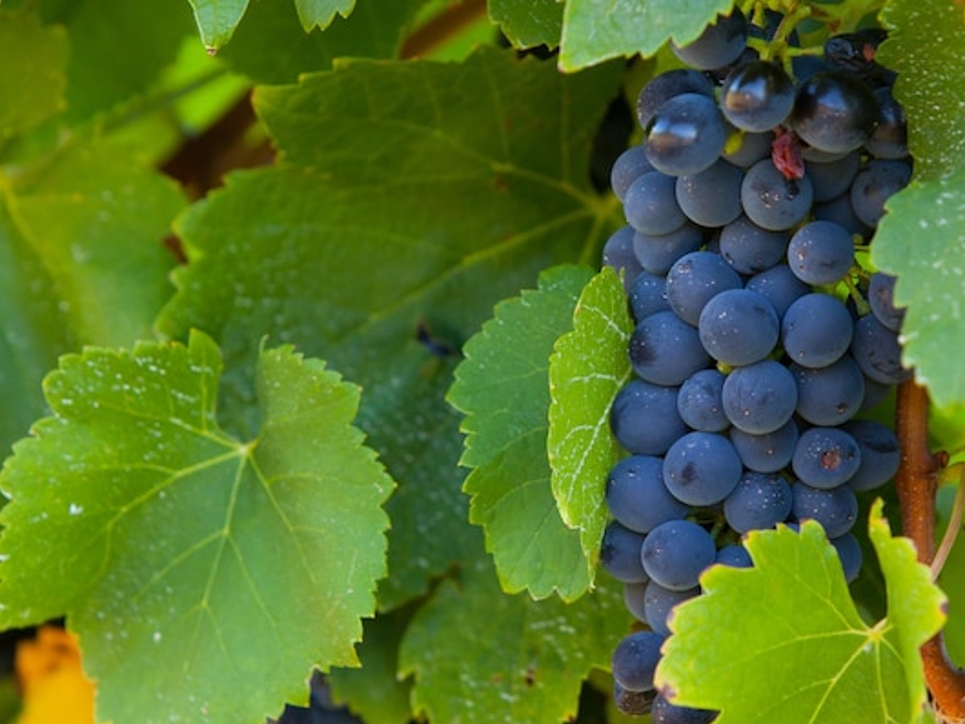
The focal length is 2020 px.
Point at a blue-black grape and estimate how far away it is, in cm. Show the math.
Location: (834, 111)
Opposite edges: (796, 104), (876, 120)
Apparent span = sqrt((876 - 796)^2 + (120 - 104)^2) = 82 px
Actual span: about 1.5 cm
Distance = focal length * actual span / apparent span = 2020 * 1.5 / 82 = 37.0 cm
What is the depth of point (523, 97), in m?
0.477
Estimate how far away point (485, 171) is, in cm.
48.9
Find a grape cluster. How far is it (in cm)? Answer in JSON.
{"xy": [749, 322], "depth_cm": 36.7}
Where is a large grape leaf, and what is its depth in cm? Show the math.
Location: (401, 250)
Opposite edges: (385, 604), (461, 64)
Apparent span = sqrt((461 - 385)^2 + (604 - 64)^2) = 545 px
Actual span: about 13.2 cm
Distance = focal length * actual span / apparent span = 2020 * 13.2 / 545 = 48.9 cm
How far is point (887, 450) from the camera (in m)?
0.381
